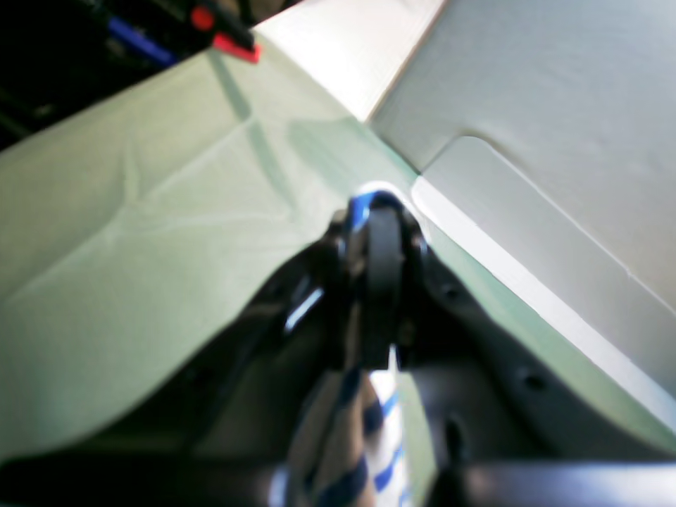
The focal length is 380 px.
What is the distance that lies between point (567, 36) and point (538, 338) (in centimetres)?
35.2

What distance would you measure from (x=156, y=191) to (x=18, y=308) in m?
0.140

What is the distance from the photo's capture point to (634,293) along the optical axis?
491 mm

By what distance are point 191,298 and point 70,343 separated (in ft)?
0.281

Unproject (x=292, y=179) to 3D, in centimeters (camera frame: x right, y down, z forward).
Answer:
(-5.1, -8.4, 44.1)

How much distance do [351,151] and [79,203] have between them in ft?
1.009

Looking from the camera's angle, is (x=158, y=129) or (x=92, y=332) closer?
(x=92, y=332)

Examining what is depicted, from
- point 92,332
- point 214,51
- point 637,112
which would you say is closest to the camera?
point 92,332

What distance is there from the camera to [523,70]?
0.407m

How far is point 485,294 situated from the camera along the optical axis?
486 mm

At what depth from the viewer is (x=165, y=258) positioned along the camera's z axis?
0.337m

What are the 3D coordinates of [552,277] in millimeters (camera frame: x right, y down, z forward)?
(313, 34, 536)

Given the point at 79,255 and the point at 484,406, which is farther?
the point at 79,255

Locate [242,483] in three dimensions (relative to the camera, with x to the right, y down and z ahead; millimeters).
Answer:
(-10, 24, 41)

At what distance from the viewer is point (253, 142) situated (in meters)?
0.445

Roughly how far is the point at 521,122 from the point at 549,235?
0.163 meters

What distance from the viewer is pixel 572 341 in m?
0.517

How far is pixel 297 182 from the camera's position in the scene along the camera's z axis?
0.442 meters

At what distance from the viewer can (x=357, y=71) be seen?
0.614m

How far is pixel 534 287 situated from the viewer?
539 millimetres

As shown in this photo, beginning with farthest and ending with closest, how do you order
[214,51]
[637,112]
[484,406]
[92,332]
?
[214,51] → [637,112] → [92,332] → [484,406]

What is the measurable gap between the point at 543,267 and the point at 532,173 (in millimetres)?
147

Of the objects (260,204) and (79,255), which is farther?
(260,204)
